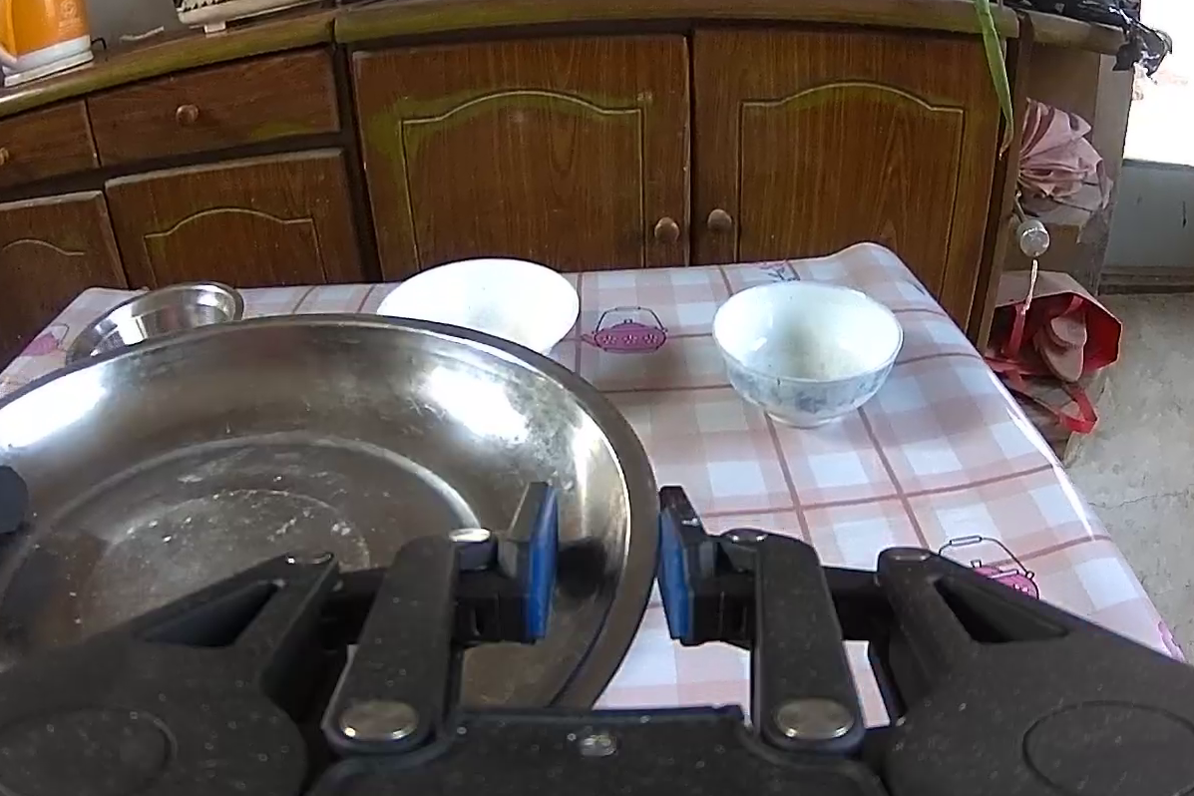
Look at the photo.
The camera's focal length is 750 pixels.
(1) Is a finger opening of 20 centimeters wide enough for the white bowl at (805, 352)? Yes or no?
Solution: yes
(2) Which horizontal direction in the frame leads the white bowl at (805, 352) to the deep steel bowl at (180, 307)?
Solution: left
